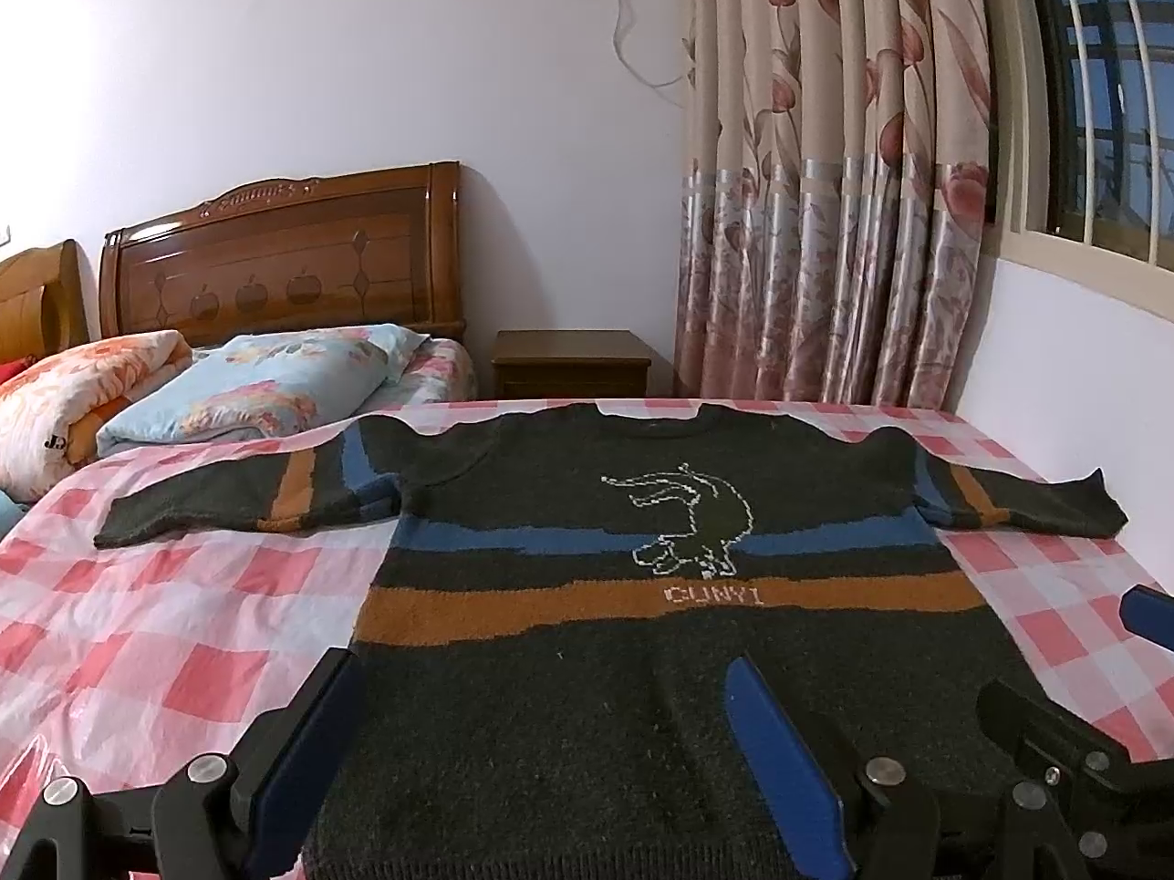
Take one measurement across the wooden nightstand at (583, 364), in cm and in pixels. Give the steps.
Physical span: about 45.2 cm
Opposite edges: (493, 364), (649, 364)
Span in the image = 649 - 493 = 156 px
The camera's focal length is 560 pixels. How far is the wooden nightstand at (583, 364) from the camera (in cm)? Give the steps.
Depth = focal length * physical span / span in the image = 560 * 45.2 / 156 = 162.3 cm
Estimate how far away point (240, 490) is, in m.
0.45
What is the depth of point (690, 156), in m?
1.41
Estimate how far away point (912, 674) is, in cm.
26.1
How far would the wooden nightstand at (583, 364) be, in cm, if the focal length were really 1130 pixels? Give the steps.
Depth = focal length * physical span / span in the image = 1130 * 45.2 / 156 = 327.4 cm
